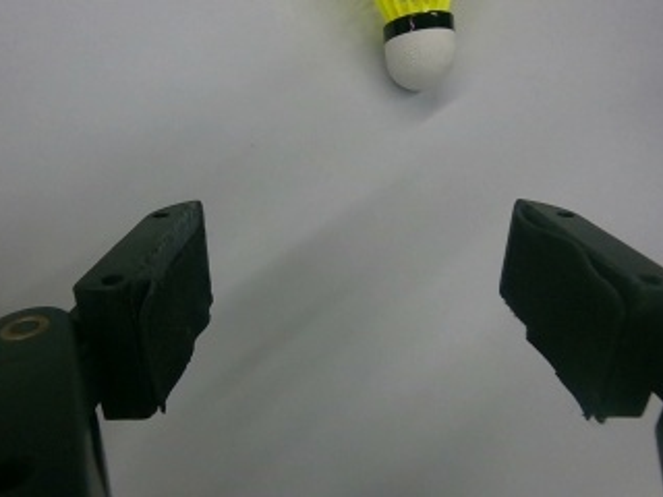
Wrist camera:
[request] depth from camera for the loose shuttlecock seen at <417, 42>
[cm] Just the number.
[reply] 15.9
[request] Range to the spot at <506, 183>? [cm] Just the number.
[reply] 17.9
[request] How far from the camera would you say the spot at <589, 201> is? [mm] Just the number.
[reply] 183
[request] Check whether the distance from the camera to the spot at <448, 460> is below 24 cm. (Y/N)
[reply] Y
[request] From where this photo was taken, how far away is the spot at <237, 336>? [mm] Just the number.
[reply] 157
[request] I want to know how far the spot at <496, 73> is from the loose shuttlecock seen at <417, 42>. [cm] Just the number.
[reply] 4.7
